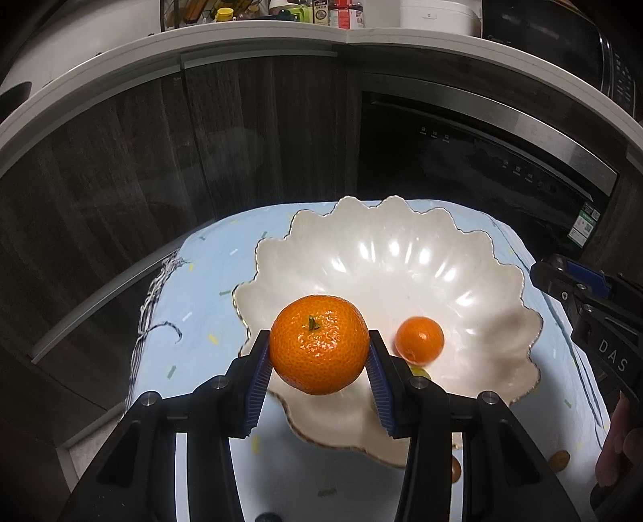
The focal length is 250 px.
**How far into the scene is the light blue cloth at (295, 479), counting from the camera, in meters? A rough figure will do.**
Looking through the camera, the light blue cloth at (295, 479) is about 0.15 meters away.

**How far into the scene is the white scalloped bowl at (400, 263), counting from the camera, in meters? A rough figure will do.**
Looking through the camera, the white scalloped bowl at (400, 263) is about 0.29 meters away.

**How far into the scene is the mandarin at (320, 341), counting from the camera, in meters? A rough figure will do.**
Looking through the camera, the mandarin at (320, 341) is about 0.09 meters away.

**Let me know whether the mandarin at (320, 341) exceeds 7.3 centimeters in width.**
no

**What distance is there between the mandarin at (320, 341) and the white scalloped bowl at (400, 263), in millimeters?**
The vector from the mandarin at (320, 341) to the white scalloped bowl at (400, 263) has a length of 225 millimeters.

